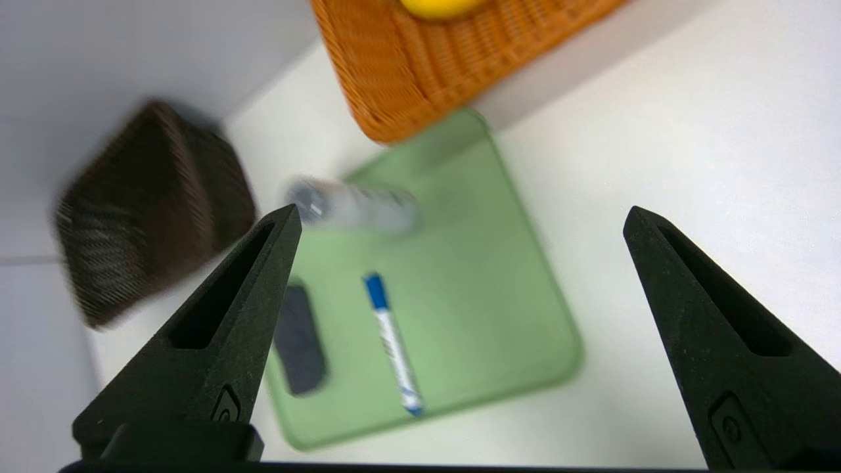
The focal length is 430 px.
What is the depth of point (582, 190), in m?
0.360
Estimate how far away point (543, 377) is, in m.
0.376
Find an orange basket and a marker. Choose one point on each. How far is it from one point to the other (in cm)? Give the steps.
Orange basket: at (416, 64), depth ≈ 42.3 cm
Marker: at (410, 396), depth ≈ 42.5 cm
Gap across the image ≈ 33.1 cm
Depth gap = 42.5 − 42.3 = 0.2 cm
Straight-line distance = √(gap across the image² + depth gap²) = √(33.1² + 0.2²) = 33.1 cm
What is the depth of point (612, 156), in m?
0.348
